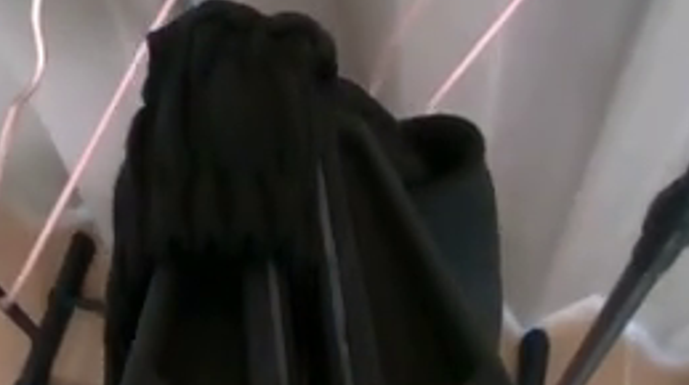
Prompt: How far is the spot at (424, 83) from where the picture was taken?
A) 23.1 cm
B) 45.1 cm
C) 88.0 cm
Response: C) 88.0 cm

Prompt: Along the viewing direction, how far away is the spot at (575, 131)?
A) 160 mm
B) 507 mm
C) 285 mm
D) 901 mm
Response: D) 901 mm

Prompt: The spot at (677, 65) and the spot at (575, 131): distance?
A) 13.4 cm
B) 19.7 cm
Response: A) 13.4 cm

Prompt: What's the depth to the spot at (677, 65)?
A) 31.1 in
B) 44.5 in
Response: A) 31.1 in

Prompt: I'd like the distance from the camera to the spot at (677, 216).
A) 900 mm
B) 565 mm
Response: B) 565 mm

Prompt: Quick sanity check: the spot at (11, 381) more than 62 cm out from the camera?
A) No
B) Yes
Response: B) Yes

